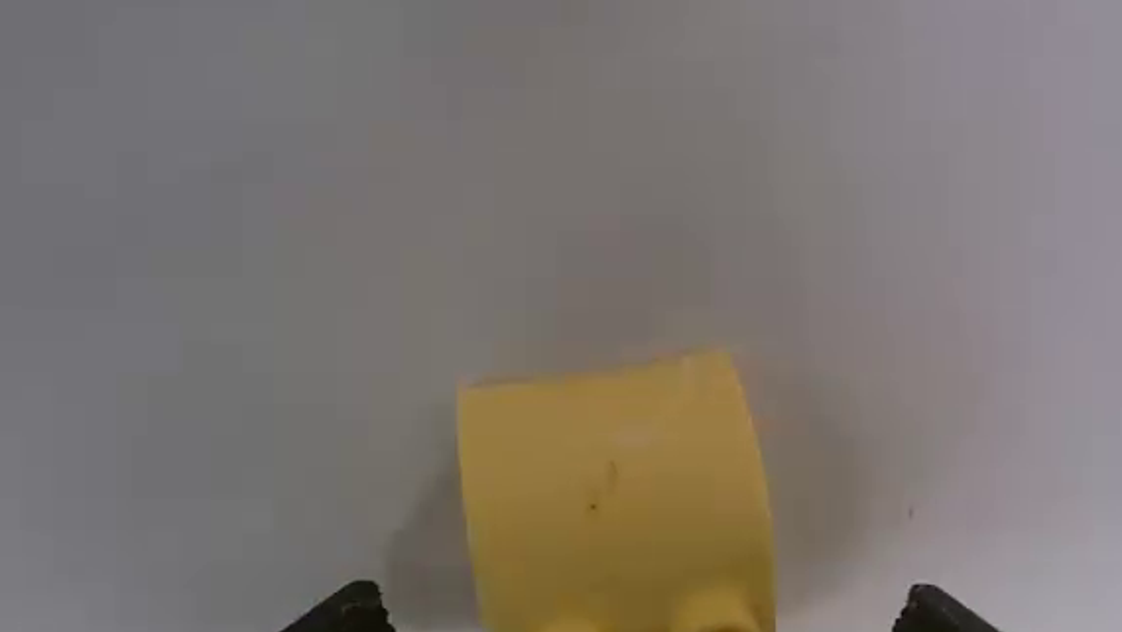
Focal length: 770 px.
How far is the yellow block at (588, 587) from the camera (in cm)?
7.9
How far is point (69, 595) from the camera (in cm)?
9.2
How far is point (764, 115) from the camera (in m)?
0.082
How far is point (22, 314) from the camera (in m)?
0.078
